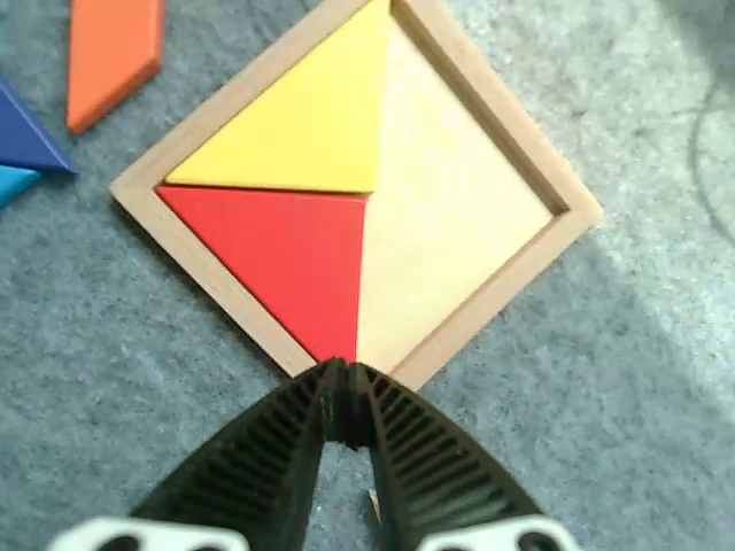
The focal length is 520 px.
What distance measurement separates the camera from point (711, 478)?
0.695 feet

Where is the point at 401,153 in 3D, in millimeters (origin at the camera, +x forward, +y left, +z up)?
(183, -7, 43)

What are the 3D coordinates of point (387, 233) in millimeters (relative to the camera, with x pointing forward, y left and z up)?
(184, -3, 15)

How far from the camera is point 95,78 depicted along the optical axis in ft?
0.52

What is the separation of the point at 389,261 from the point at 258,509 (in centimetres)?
11.5

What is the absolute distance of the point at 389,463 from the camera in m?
0.09

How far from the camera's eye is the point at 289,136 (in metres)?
0.17

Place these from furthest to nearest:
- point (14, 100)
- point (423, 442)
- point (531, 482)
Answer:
point (531, 482) > point (14, 100) > point (423, 442)

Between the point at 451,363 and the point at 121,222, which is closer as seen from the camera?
the point at 121,222

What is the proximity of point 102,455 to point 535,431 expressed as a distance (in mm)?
155

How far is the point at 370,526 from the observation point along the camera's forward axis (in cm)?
19.0

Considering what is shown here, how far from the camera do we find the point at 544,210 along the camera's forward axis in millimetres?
192

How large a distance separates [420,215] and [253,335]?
72 millimetres

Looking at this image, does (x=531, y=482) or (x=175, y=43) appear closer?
(x=175, y=43)

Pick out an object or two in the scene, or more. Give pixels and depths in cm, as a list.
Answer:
- tray [448, 219]: 18.7 cm

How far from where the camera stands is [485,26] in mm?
187

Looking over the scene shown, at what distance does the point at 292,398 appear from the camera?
0.11 meters

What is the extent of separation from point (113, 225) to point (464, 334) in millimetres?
125
